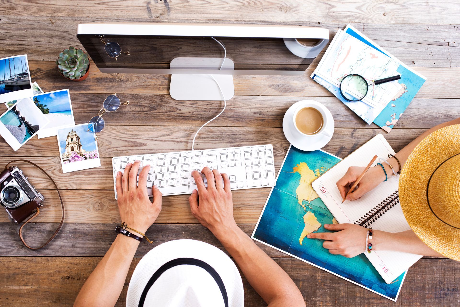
### Let's figure out how wide the magnifying glass seen at (359, 86) is. Use m.
0.071

### How far does the computer monitor seen at (202, 52) extend at its longest, in m?
0.494

### How big is the magnifying glass seen at (359, 86) along its longest side, in m?
0.172

